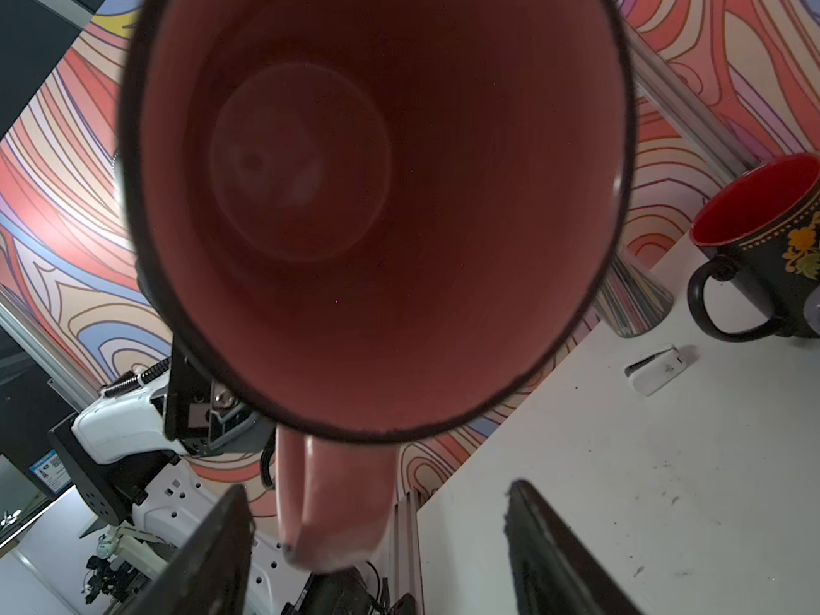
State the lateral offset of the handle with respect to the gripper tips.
7mm left, roughly.
